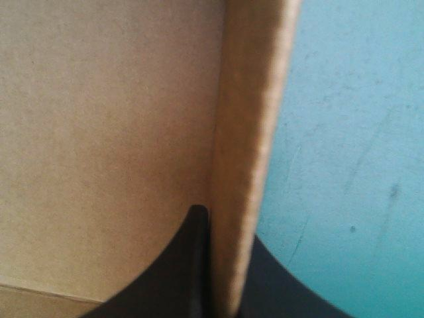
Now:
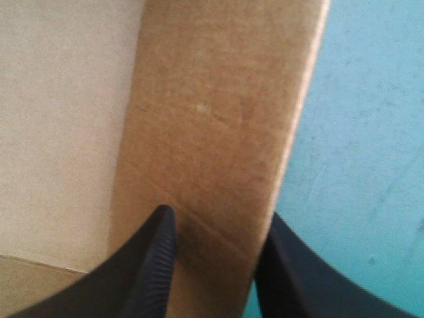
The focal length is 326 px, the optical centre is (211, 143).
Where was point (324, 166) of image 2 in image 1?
[298, 148]
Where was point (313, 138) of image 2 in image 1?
[285, 124]
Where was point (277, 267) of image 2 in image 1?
on the gripper
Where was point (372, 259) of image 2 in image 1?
[352, 227]
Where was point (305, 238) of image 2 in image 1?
[290, 213]
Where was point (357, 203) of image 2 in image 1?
[332, 178]
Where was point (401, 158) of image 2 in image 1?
[365, 133]
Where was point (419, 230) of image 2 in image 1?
[391, 197]
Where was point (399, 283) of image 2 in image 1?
[381, 248]
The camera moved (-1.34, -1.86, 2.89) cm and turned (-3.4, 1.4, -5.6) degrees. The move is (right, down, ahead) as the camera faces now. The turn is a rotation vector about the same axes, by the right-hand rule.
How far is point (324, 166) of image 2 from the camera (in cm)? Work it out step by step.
Match in image 1: (298, 148)
Lens distortion: small
Without the rotation = (298, 148) rotated by (3.4, -1.4, 5.6) degrees = (290, 137)
Shift in x = 290 − 324 = -34 px
Pixels from centre = 290 − 211 = 79 px
Depth = (focal length × move right − pixels from centre × move ahead) / shift = (326 × (-1.34) − 79 × 2.89) / (-34) = (-436.84 − 228.31) / (-34) = -665.15 / (-34) = 19.6 cm
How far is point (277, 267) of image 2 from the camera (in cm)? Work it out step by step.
Match in image 1: it moves with the camera, so can't triangulate
Depth ≈ 8.7 cm
